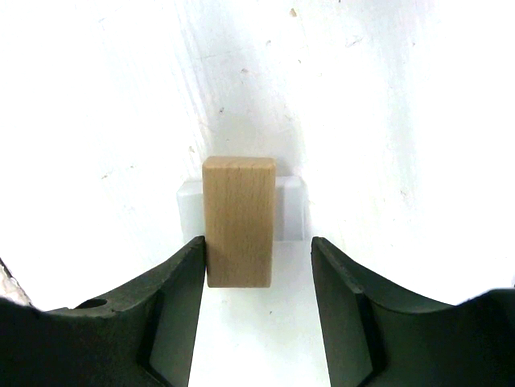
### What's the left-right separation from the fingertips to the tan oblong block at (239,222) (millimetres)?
left: 9

